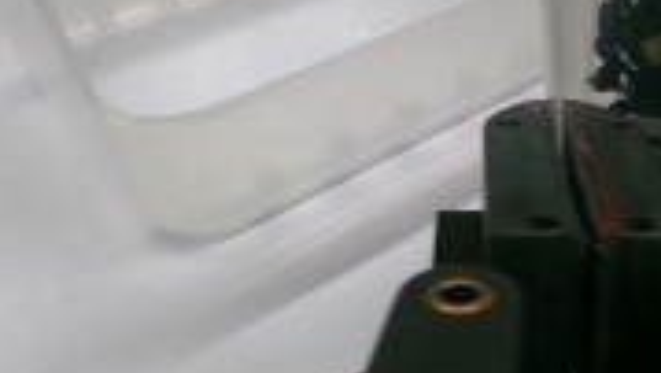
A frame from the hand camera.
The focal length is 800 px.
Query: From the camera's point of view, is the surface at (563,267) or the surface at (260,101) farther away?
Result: the surface at (260,101)
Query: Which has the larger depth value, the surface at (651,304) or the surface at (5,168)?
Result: the surface at (5,168)
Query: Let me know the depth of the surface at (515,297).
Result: 7 centimetres
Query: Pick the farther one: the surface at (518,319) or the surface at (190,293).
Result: the surface at (190,293)
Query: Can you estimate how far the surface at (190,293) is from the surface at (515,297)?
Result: 16 centimetres
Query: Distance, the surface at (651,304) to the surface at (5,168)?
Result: 23 centimetres
